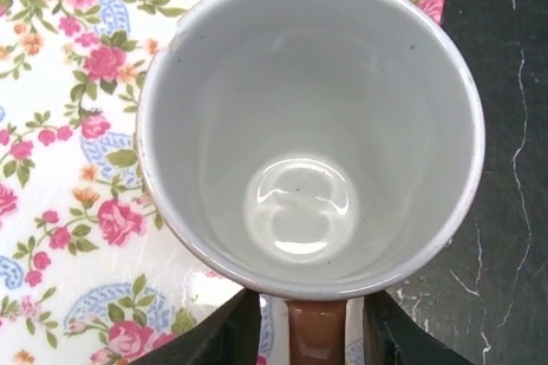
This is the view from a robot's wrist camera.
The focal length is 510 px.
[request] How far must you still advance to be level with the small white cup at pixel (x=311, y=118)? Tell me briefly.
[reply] Approx. 33 mm.
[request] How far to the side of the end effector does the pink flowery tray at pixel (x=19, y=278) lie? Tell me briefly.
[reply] About 121 mm left, I think.
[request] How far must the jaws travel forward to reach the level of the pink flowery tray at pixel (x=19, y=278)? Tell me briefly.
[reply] Roughly 41 mm.
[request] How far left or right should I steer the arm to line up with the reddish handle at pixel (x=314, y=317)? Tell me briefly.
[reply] Maybe 2 mm right.
